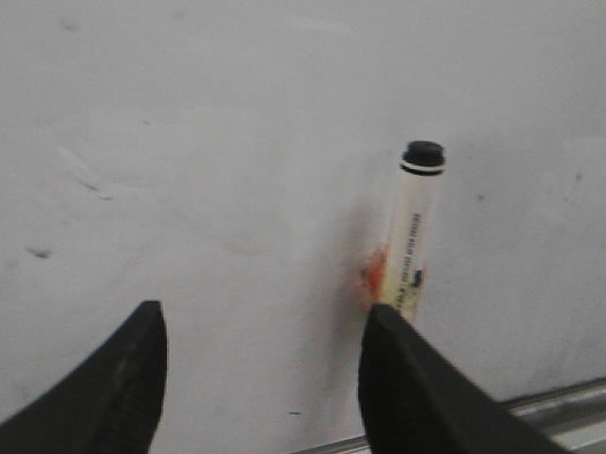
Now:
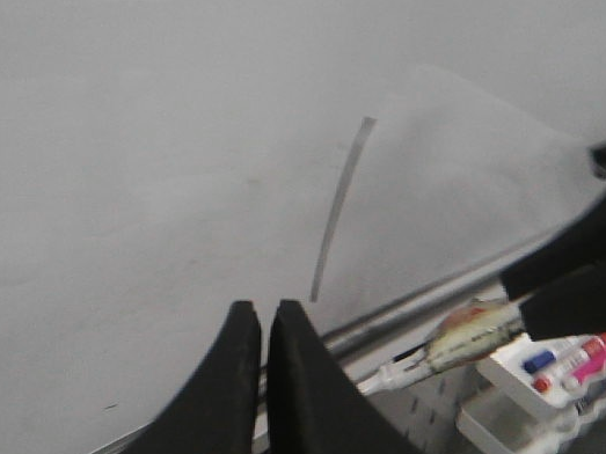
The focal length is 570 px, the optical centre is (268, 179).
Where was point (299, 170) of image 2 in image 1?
[531, 197]
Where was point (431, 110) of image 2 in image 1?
out of view
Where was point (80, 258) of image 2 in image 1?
[306, 245]
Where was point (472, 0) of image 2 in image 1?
out of view
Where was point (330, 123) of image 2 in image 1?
[575, 149]
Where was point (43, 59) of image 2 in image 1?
[325, 29]
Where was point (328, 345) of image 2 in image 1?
[516, 412]
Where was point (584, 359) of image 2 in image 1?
out of view
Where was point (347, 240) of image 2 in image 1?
[561, 291]
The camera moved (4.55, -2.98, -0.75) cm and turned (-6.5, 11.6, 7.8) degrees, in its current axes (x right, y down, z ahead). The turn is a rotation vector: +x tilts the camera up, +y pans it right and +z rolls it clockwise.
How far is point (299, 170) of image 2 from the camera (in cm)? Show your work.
In image 1: (531, 197)
Lens distortion: small
With the camera's turn undone = (531, 197) rotated by (6.5, -11.6, -7.8) degrees = (398, 107)
Shift in x = 398 - 299 = 99 px
Pixels from centre = 398 - 268 = 130 px
Depth = (focal length × move right - pixels from centre × move ahead) / shift = (570 × 4.55 - 130 × (-0.75)) / 99 = (2593.5 - (-97.5)) / 99 = 2691 / 99 = 27.2 cm
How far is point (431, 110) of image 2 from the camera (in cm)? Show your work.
In image 1: out of view, so can't triangulate
Depth by eye ≈ 32.1 cm
